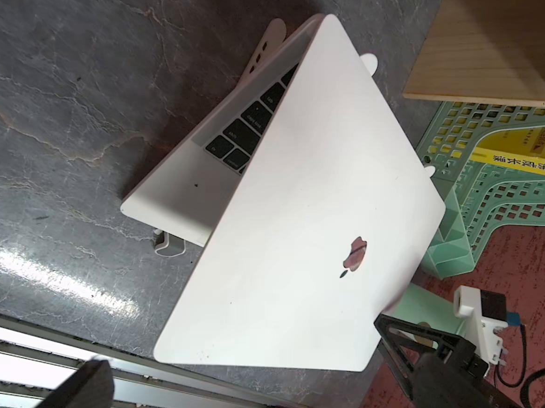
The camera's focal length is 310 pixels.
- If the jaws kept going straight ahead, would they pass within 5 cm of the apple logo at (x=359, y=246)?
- No.
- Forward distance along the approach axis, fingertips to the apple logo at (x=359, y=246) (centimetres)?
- 16.5 cm.
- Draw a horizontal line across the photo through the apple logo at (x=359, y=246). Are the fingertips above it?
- No.
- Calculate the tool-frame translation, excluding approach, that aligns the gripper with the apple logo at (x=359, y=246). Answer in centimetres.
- Right: 8.6 cm / down: 7.5 cm.
